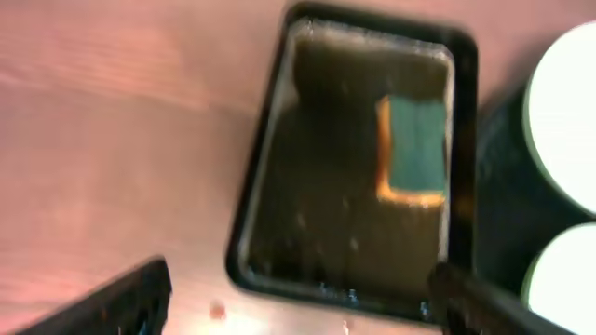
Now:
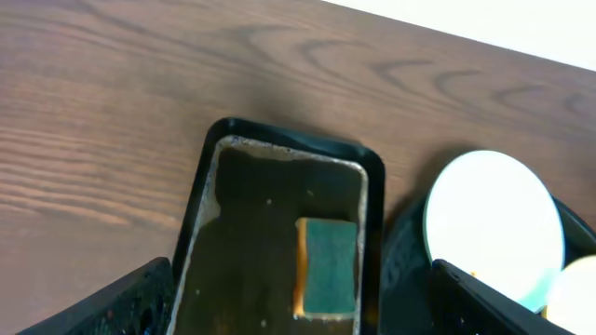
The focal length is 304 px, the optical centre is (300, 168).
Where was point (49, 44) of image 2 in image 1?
out of view
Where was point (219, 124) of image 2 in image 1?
[293, 8]
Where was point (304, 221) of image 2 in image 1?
[386, 102]
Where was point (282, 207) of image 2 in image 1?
[361, 95]
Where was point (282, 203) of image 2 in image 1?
[360, 91]
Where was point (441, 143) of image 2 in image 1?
[544, 34]
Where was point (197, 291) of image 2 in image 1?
[278, 170]
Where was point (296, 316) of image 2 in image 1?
[380, 198]
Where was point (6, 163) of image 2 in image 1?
[104, 55]
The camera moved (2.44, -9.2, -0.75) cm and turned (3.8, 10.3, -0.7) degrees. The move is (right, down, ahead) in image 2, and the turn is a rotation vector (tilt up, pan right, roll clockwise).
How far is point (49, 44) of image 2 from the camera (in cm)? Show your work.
Same point in image 1: out of view, so can't triangulate
Depth by eye: about 32.1 cm
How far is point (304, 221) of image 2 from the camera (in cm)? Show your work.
Same point in image 1: (386, 102)
Lens distortion: small
Without the rotation = (386, 102) rotated by (-3.8, -10.3, 0.7) degrees = (329, 125)
Disparity in y = 125 - 221 = -96 px
Pixels from centre = 125 - 168 = -43 px
Depth = (focal length * move down - pixels from centre * move ahead) / disparity = (304 * (-9.2) - (-43) * (-0.75)) / (-96) = (-2796.8 - 32.25) / (-96) = -2829.05 / (-96) = 29.5 cm
